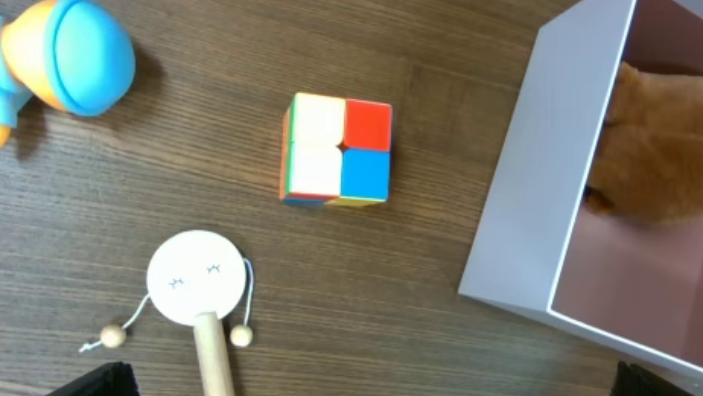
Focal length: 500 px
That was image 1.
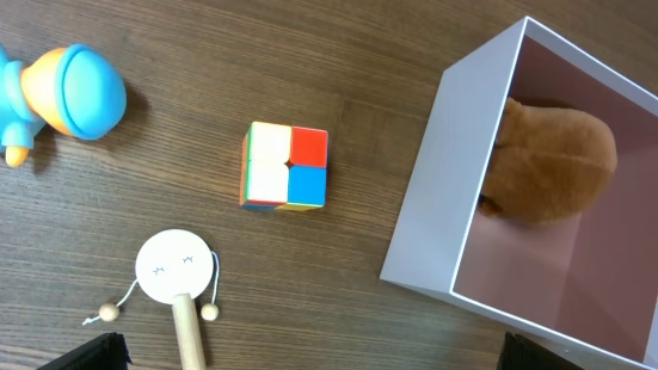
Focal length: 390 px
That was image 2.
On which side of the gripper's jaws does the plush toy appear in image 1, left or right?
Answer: Right.
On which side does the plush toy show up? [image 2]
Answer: Right.
